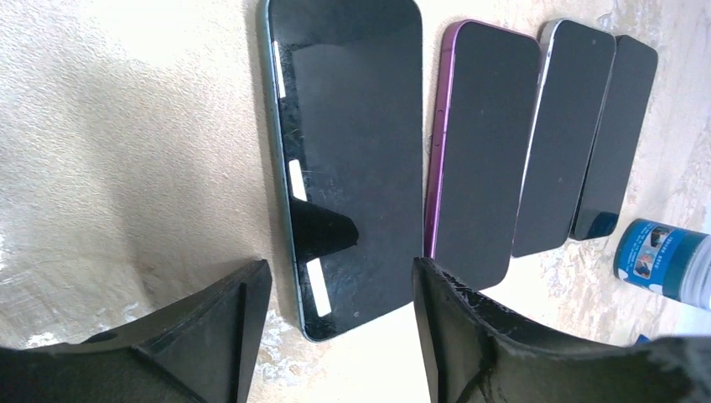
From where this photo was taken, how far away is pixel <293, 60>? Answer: 12.8 cm or so.
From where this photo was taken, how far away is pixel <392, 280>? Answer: 17.9 cm or so.
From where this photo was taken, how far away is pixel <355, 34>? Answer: 13.9 cm or so.
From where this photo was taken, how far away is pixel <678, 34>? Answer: 29.7 cm or so.
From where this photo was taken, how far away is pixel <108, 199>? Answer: 11.7 cm or so.
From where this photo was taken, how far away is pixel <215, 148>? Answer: 13.0 cm or so.
